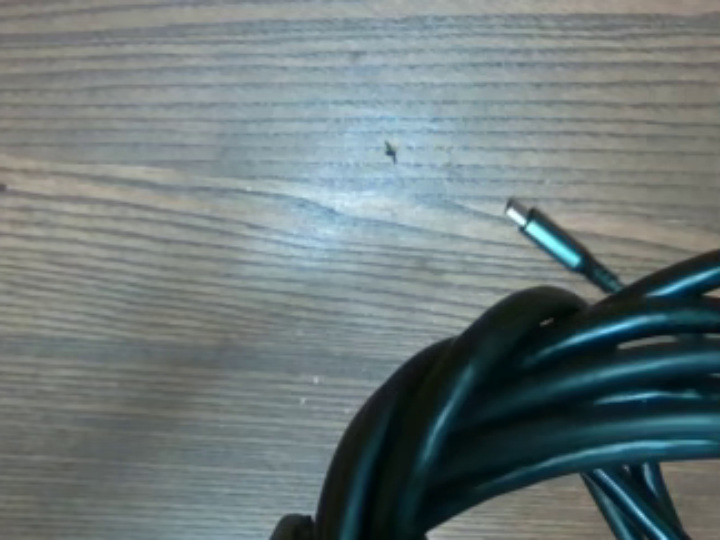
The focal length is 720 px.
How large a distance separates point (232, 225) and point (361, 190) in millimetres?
58

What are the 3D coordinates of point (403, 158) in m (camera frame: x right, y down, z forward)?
(0.019, -0.049, 0.322)

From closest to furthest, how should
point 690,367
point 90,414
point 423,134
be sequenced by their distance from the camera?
point 690,367
point 90,414
point 423,134

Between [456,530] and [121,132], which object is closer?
[121,132]

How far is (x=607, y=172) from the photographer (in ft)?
1.11

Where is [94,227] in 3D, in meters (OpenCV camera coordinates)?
(-0.110, -0.017, 0.302)

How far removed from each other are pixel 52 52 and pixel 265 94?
0.288 ft

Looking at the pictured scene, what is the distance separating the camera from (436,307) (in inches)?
12.79

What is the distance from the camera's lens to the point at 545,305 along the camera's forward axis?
0.328ft

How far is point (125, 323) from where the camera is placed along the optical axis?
304 millimetres

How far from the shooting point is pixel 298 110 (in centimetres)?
31.5

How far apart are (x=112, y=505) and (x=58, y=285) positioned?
96 mm

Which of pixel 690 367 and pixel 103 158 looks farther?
pixel 103 158

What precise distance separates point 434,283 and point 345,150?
2.79 inches

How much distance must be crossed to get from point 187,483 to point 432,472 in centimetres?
24.6

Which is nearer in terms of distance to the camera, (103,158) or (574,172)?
(103,158)

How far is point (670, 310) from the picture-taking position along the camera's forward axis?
99 mm

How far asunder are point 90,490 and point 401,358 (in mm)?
145

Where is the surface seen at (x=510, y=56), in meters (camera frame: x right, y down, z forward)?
(0.068, -0.096, 0.329)

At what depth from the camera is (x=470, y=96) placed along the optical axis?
1.071ft

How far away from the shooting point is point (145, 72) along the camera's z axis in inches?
11.99

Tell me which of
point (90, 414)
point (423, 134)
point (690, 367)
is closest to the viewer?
point (690, 367)

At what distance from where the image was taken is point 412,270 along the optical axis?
323 millimetres
